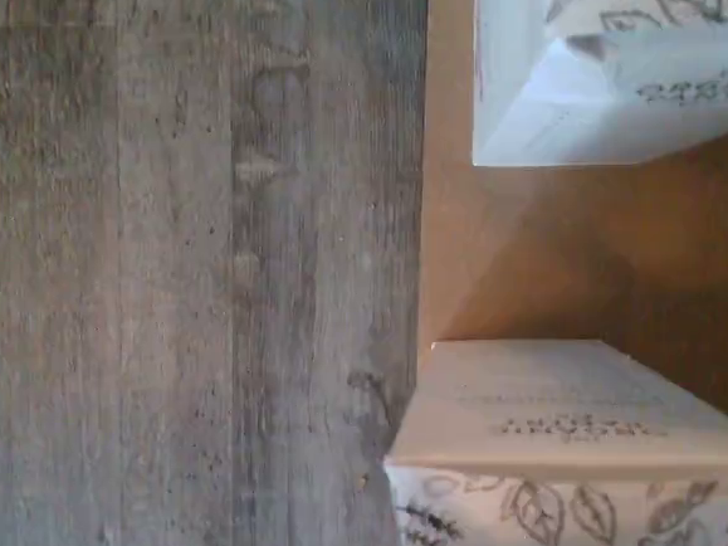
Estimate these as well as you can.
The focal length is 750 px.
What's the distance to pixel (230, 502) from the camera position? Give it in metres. 0.381
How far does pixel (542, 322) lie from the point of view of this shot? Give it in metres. 0.296
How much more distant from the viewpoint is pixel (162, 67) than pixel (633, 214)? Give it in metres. 0.081
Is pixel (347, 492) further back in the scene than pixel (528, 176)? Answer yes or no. Yes
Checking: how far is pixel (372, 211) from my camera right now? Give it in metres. 0.371
